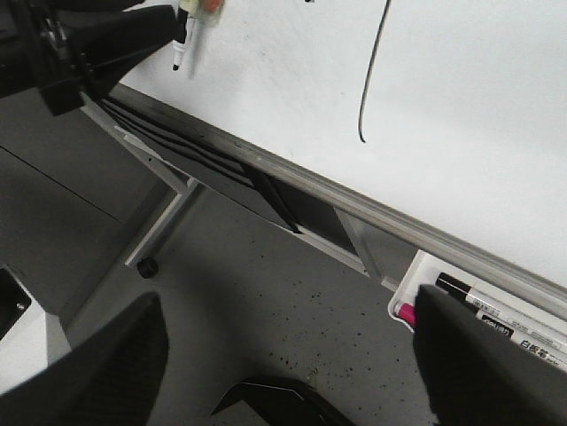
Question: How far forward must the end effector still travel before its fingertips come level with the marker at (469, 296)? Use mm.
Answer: 258 mm

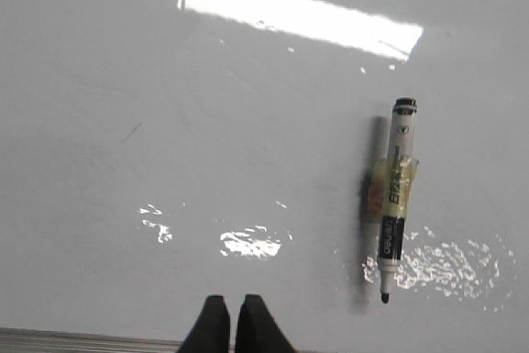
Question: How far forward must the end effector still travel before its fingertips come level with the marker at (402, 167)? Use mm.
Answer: 187 mm

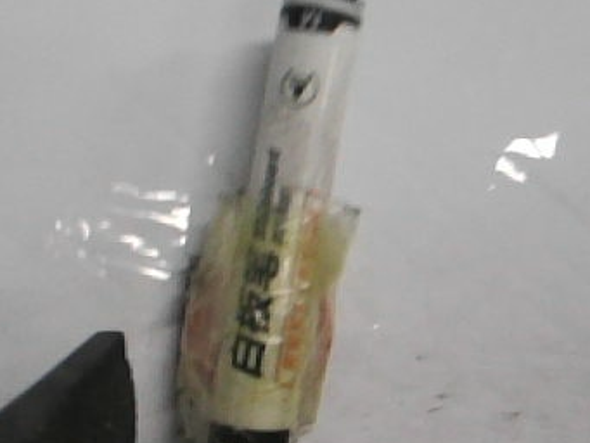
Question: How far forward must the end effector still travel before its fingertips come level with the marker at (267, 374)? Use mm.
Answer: 34 mm

